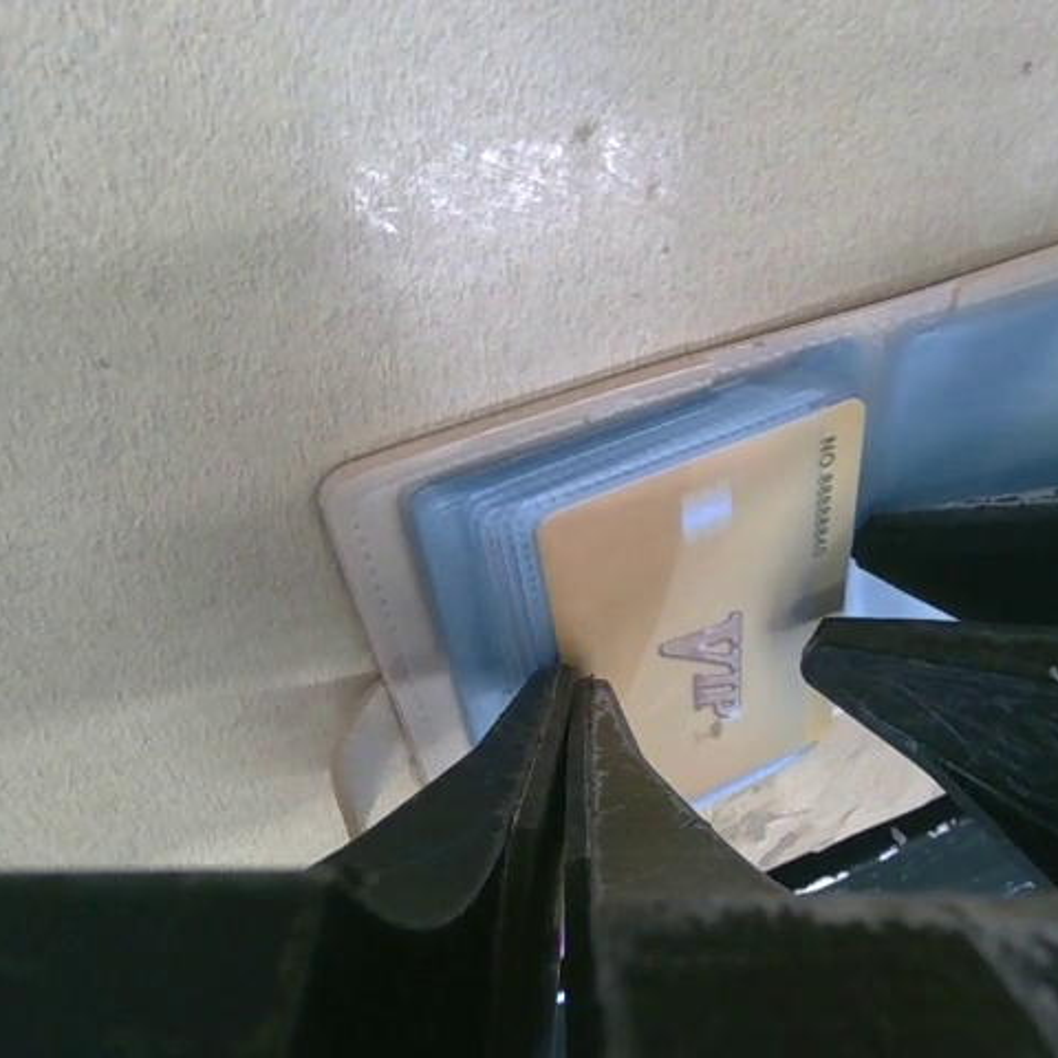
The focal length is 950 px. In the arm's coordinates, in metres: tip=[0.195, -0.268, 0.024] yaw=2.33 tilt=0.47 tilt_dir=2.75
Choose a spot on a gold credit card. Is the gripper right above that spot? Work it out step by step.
Gold credit card: pixel (666, 574)
Going straight down, the gripper lands at: (531, 623)
Error right in the image ≈ 0.019 m
Error up in the image ≈ 0.015 m
Image right, in the arm's axes = (cos(yaw), sin(yaw)) = (cos(2.33), sin(2.33)) = (-0.688, 0.725)
Image up, in the arm's axes = (-sin(yaw), cos(yaw)) = (-0.725, -0.688)
Move = error right × image right + error up × image up = 0.019 × (-0.688, 0.725) + 0.015 × (-0.725, -0.688) = (-0.024, 0.003) m
Goal = tip + move = (0.195, -0.268) + (-0.024, 0.003) = (0.171, -0.265) m
Length of the move = √((-0.024)² + 0.003²) = 0.024 m
Lined up (within 0.02 m)? 0.024 ≥ 0.02, so no
